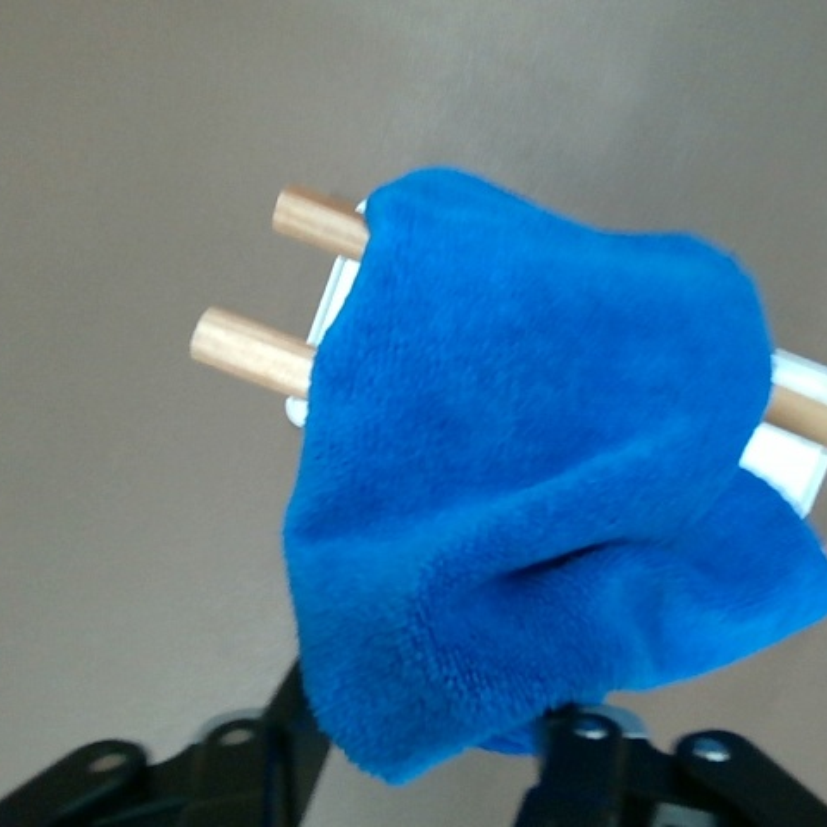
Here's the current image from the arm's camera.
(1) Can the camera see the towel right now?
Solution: Yes.
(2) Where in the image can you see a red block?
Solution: There isn't a red block in this view.
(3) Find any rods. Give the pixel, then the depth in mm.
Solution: (248,350), 160 millimeters
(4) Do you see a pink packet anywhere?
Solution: No.
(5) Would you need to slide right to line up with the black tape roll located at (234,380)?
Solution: There isn't a black tape roll in this view.
